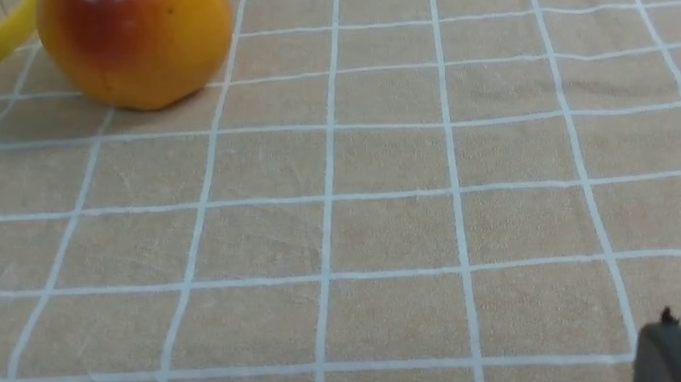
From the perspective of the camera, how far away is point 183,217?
1.046 feet

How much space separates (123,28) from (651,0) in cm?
23.9

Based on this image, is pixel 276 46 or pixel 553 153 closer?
pixel 553 153

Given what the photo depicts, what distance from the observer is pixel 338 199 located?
1.037ft

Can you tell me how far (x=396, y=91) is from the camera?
0.36m

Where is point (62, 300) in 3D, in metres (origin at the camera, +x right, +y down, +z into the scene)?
(-0.097, 0.038, 0.295)

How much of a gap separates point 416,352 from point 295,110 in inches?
5.33

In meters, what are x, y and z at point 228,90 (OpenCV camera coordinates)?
(-0.050, -0.045, 0.375)

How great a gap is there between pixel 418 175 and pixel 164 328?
11.0 centimetres

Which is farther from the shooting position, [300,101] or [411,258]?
[300,101]

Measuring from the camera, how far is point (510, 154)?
32.3 centimetres

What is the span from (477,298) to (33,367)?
14.6 cm

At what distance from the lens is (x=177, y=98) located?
36.3 centimetres

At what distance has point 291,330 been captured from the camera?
0.898 ft

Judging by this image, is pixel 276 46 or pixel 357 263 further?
pixel 276 46

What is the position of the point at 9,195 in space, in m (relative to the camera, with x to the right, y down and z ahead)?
(-0.133, 0.002, 0.339)

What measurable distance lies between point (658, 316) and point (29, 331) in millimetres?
206

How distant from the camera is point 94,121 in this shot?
369mm

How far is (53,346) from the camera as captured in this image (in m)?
0.28

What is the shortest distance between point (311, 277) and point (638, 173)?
12.6 cm

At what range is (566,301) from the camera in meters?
0.27
